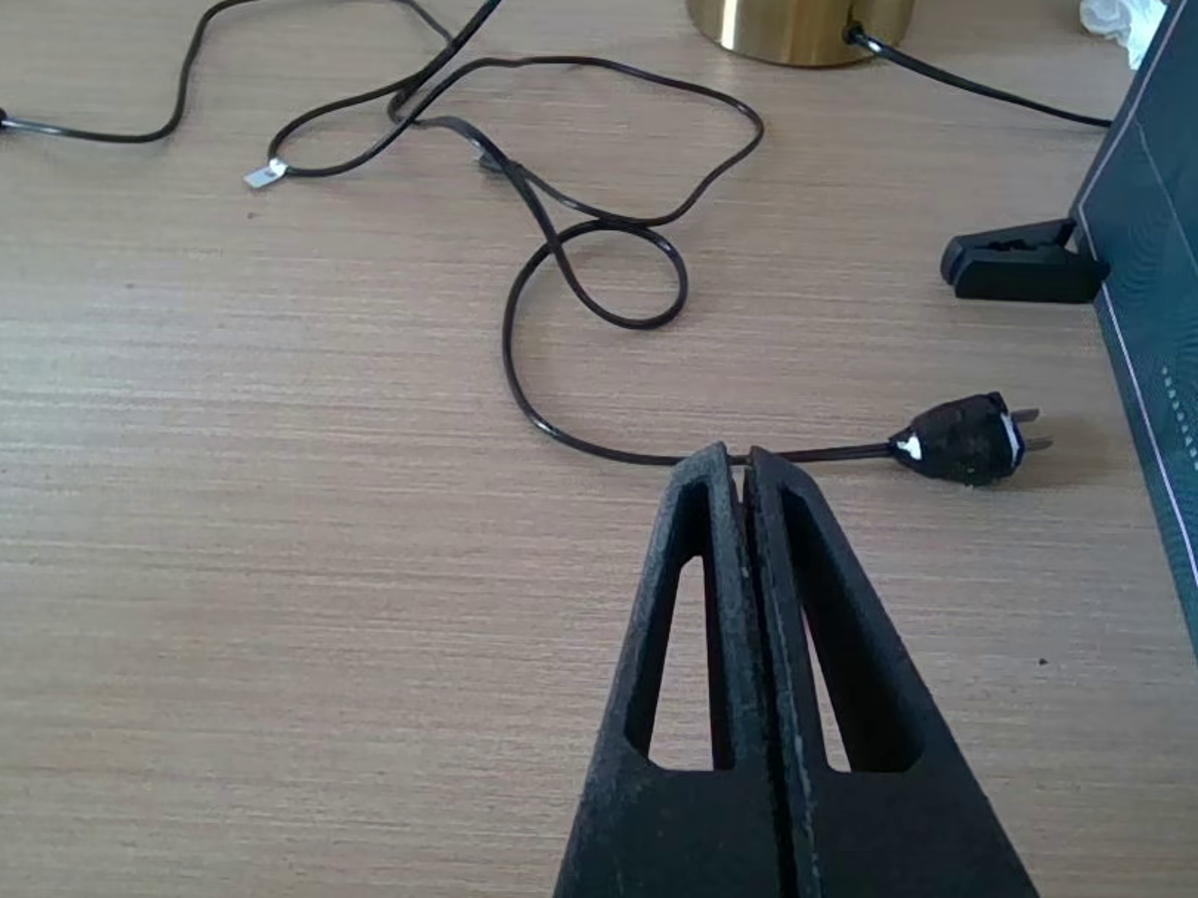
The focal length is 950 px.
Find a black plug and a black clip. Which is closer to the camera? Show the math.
Black plug: pixel (966, 446), depth: about 36.6 cm
Black clip: pixel (1005, 266), depth: about 42.0 cm
Comparison: 36.6 < 42.0
Closer to the camera: black plug
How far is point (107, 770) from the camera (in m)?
0.29
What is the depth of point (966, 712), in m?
0.32
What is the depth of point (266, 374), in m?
0.38
